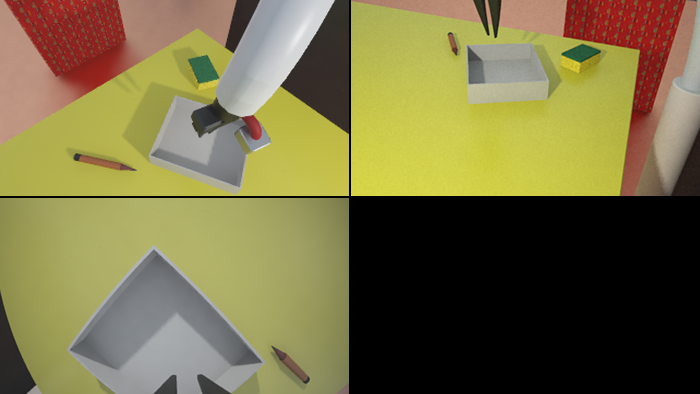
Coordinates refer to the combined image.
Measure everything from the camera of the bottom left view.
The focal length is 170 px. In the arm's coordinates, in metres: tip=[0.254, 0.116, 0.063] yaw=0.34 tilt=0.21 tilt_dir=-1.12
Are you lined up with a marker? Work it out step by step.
Marker: at (292, 365)
Spot straight below the gripper: (179, 334)
Error right in the picture ≈ 0.193 m
Error up in the picture ≈ -0.062 m
Picture right, in the arm's axes = (cos(yaw), sin(yaw)) = (cos(0.34), sin(0.34)) = (0.943, 0.333)
Picture up, in the arm's axes = (-sin(yaw), cos(yaw)) = (-0.333, 0.943)
Move = error right × picture right + error up × picture up = 0.193 × (0.943, 0.333) + (-0.062) × (-0.333, 0.943) = (0.203, 0.006) m
New position = tip + move = (0.254, 0.116) + (0.203, 0.006) = (0.457, 0.122) m
Distance to move = √(0.203² + 0.006²) = 0.203 m
Lined up (within 0.02 m)? 0.203 ≥ 0.02, so no
